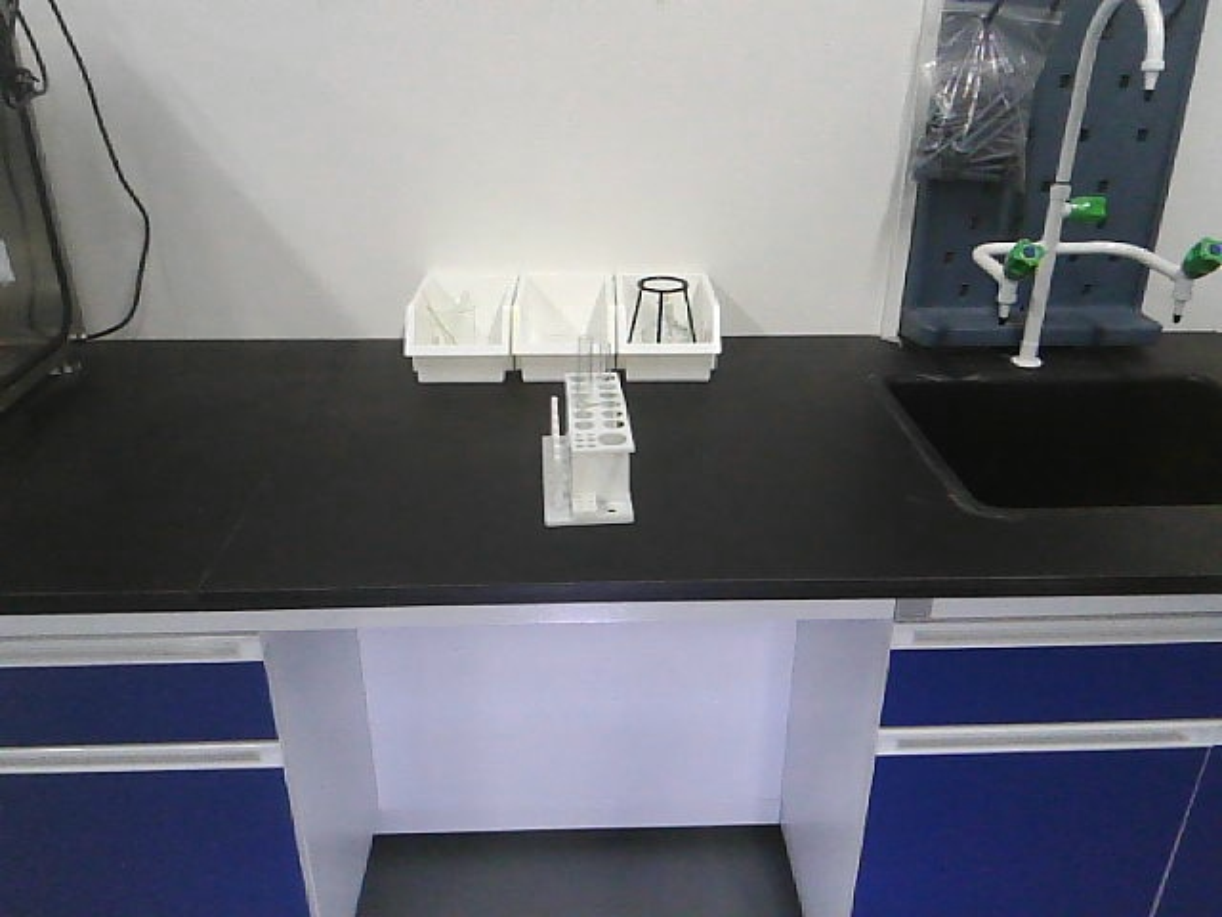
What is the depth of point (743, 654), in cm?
144.0
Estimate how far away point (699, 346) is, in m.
1.385
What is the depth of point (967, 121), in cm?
139.4
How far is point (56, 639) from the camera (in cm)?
98.6
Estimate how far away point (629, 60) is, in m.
1.442
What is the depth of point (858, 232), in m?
1.550
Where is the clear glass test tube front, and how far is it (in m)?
(585, 373), 1.172 m
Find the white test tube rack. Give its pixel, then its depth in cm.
(585, 476), 106.9 cm
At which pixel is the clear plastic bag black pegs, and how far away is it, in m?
(984, 65), 1.417 m
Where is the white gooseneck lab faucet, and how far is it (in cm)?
(1016, 258), 123.5 cm
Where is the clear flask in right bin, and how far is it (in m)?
(674, 325), 1.527 m
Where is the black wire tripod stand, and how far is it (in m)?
(642, 287), 1.548 m
